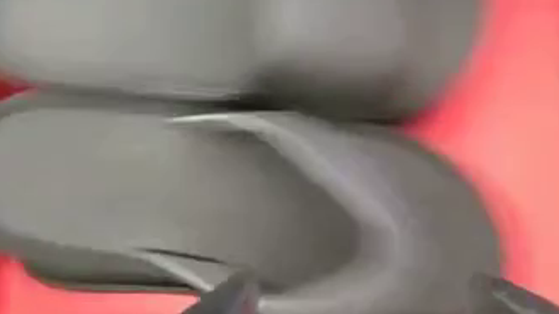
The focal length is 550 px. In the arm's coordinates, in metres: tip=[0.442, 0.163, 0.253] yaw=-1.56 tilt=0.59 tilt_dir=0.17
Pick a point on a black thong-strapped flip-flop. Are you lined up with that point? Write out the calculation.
Black thong-strapped flip-flop: pixel (226, 197)
Where the gripper would land: (371, 312)
Error right in the picture ≈ -0.071 m
Error up in the picture ≈ 0.057 m
Picture right, in the arm's axes = (cos(yaw), sin(yaw)) = (cos(-1.56), sin(-1.56)) = (0.011, -1.000)
Picture up, in the arm's axes = (-sin(yaw), cos(yaw)) = (1.000, 0.011)
Move = error right × picture right + error up × picture up = -0.071 × (0.011, -1.000) + 0.057 × (1.000, 0.011) = (0.056, 0.072) m
Target = tip + move = (0.442, 0.163) + (0.056, 0.072) = (0.498, 0.235) m
Length of the move = √(0.056² + 0.072²) = 0.091 m
Lined up (within 0.02 m)? 0.091 ≥ 0.02, so no
